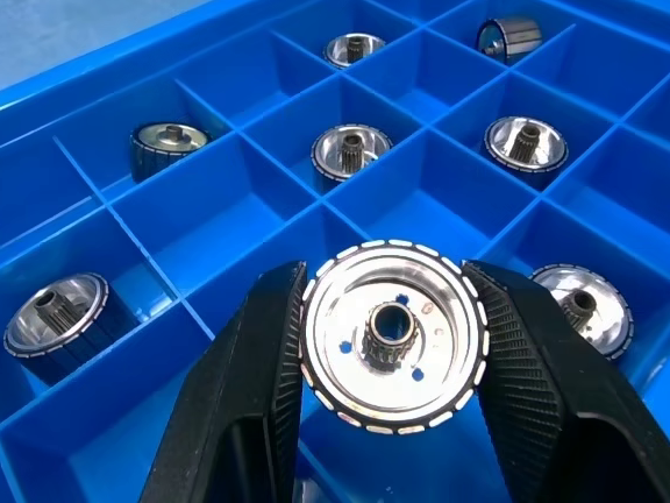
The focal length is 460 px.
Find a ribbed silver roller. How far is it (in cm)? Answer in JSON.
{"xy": [396, 337], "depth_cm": 8.8}
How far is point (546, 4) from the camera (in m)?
0.208
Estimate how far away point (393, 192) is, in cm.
18.6
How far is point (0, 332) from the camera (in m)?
0.153
